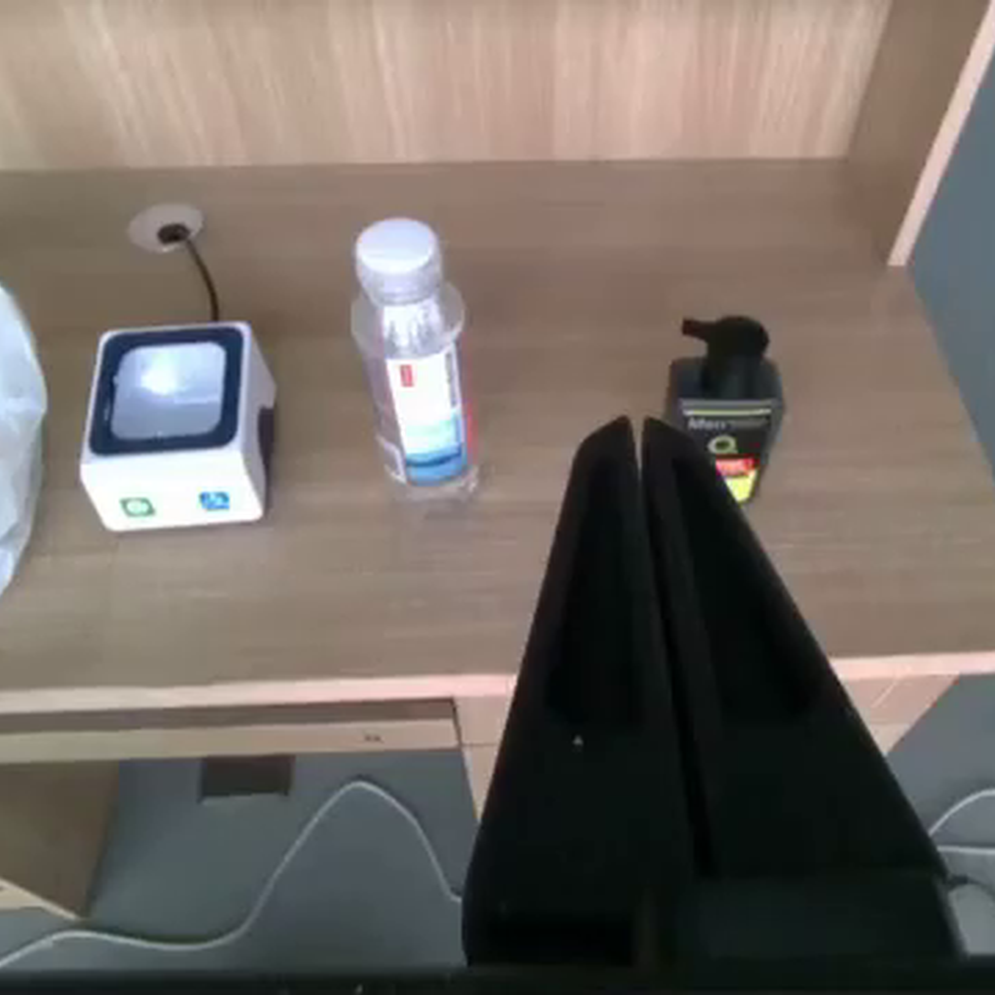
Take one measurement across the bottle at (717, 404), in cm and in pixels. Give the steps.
True size ≈ 6.6 cm
Edge pixels: (667, 395), (781, 417)
Apparent size = sqrt((781 - 667)^2 + (417 - 395)^2) = 116 px
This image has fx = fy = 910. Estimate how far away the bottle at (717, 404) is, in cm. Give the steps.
Distance from the camera = focal length * true size / apparent size = 910 * 6.6 / 116 = 51.8 cm
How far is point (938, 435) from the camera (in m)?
0.634
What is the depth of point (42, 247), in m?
0.707
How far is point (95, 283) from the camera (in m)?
0.681
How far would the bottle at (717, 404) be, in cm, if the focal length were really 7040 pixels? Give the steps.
Distance from the camera = focal length * true size / apparent size = 7040 * 6.6 / 116 = 400.6 cm
